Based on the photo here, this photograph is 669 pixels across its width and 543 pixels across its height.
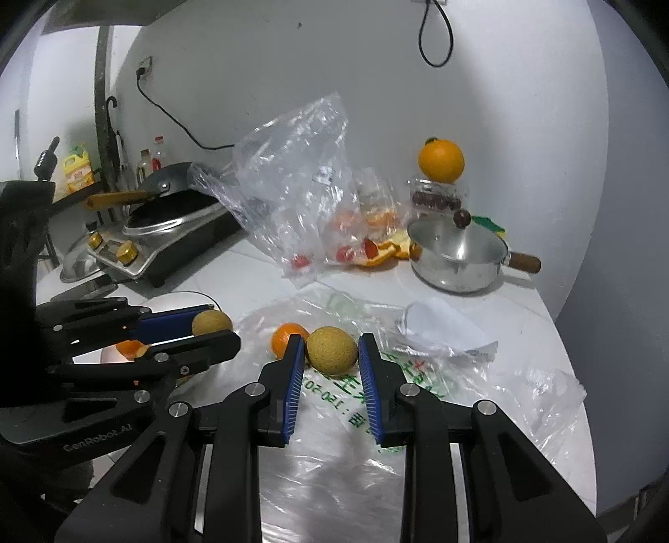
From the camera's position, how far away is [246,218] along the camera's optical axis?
457 millimetres

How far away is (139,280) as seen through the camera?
15.78 inches

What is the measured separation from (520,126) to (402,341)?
59.6 centimetres

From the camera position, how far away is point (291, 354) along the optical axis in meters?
0.102

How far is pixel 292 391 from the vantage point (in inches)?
3.20

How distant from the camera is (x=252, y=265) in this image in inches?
17.26

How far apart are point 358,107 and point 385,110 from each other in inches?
2.59

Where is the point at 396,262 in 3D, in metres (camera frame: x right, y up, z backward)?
(0.112, 0.018, -0.429)

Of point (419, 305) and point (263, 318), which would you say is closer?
point (419, 305)

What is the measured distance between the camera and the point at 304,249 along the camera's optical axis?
393 millimetres

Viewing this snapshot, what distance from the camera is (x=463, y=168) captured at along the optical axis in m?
0.428

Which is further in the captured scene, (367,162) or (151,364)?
(367,162)

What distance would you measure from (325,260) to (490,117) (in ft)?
1.681

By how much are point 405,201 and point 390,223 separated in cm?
8.3

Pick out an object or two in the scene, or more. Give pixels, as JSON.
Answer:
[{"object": "orange", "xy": [285, 336]}]

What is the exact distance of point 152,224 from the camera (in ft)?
1.306

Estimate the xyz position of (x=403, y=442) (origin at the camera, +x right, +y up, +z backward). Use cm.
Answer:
(2.2, -5.2, -6.3)
